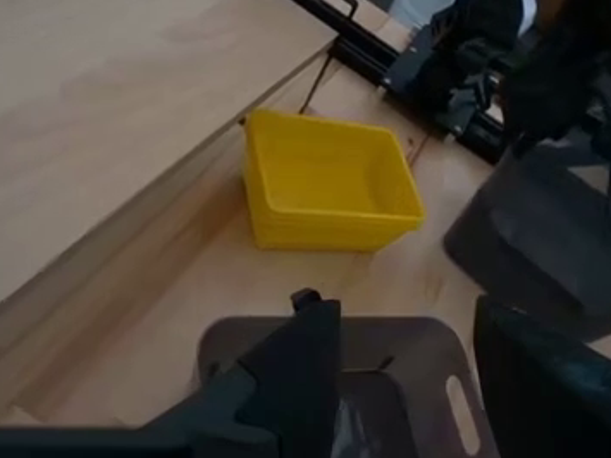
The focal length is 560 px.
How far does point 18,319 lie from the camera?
38.1cm

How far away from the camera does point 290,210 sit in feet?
1.510

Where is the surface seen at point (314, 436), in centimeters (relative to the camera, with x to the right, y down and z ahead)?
(0.1, 2.9, 7.8)

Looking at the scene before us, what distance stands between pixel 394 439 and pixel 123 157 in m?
0.287

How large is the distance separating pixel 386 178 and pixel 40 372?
339mm

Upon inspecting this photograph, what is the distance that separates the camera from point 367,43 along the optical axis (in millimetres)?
748

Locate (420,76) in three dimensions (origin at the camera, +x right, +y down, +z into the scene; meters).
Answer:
(0.148, -0.195, 0.701)

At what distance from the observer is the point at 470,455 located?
0.415 m

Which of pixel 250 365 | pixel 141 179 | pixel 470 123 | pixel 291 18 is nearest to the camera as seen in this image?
pixel 250 365

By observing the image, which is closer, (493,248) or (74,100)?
(74,100)

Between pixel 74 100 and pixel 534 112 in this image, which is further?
pixel 534 112

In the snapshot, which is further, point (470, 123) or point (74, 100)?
point (470, 123)

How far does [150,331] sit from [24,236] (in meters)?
0.158

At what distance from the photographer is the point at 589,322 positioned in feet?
1.635

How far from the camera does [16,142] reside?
30.4 cm

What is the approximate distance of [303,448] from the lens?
0.072 meters

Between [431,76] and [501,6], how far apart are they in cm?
12.7

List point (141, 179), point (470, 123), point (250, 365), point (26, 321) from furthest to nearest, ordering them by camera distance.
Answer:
1. point (470, 123)
2. point (26, 321)
3. point (141, 179)
4. point (250, 365)

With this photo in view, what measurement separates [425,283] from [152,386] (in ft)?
0.939

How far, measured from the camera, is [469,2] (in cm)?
59.7

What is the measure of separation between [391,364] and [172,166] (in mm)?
244

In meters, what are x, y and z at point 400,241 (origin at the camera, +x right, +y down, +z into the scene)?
(0.099, 0.013, 0.571)

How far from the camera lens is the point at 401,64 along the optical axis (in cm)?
71.9
